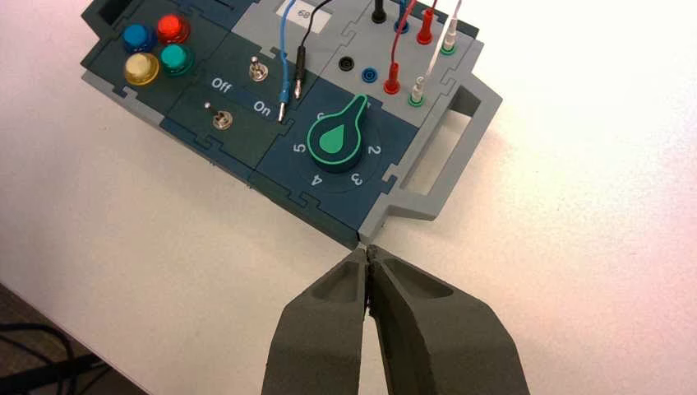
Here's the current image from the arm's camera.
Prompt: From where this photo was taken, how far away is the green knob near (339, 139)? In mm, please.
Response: I'd say 270 mm.

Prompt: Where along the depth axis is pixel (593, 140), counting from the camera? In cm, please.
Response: Somewhere near 36.3 cm.

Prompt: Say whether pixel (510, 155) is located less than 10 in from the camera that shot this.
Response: No

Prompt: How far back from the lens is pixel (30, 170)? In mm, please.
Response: Estimated at 407 mm.

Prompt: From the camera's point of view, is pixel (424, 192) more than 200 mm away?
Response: Yes

